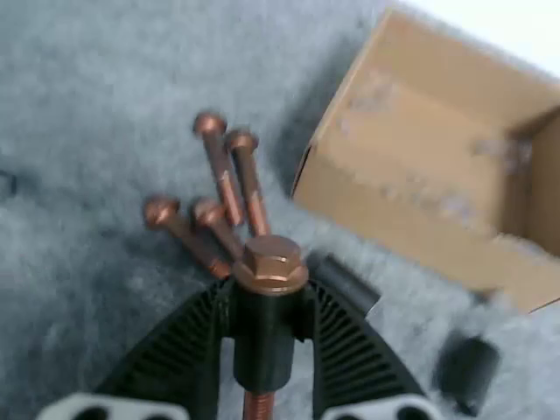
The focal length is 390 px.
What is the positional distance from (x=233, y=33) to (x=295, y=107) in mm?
87

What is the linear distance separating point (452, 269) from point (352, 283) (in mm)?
62

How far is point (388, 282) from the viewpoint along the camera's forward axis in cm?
21.5

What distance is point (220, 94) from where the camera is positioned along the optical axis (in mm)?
268

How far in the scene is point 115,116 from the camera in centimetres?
23.7

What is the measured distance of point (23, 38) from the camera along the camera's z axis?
256 millimetres

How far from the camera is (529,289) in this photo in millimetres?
202

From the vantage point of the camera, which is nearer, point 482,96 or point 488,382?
point 488,382

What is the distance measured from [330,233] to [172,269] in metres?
0.088

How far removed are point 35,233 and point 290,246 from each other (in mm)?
139

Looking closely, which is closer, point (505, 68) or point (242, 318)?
point (242, 318)

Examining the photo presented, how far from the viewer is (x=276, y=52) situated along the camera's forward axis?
309 millimetres

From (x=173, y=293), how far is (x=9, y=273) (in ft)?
0.234

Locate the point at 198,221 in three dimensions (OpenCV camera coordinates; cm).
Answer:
(-4.6, 0.6, 19.9)

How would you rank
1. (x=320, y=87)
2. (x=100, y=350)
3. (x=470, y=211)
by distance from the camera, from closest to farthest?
(x=100, y=350) < (x=470, y=211) < (x=320, y=87)

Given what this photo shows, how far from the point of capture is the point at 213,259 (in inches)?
7.55

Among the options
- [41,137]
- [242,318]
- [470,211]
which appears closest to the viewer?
[242,318]

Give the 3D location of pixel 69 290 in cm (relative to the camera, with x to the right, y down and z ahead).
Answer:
(-9.8, 3.6, 17.7)

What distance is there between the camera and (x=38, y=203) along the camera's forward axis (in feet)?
0.642

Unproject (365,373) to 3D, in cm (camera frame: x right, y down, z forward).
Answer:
(1.6, 3.5, 8.5)

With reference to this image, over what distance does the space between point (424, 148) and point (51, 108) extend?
0.240m

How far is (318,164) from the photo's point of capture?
19.1 centimetres

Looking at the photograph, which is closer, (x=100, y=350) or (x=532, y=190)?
(x=100, y=350)
